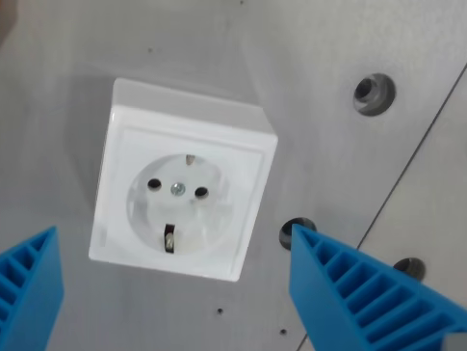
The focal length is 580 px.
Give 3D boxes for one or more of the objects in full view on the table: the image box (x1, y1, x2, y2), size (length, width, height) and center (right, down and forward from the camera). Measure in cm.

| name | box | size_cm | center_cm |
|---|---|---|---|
| white power socket | [90, 79, 277, 281] | [6.1, 5.9, 5.1] | [-2.3, 0.0, 23.5] |

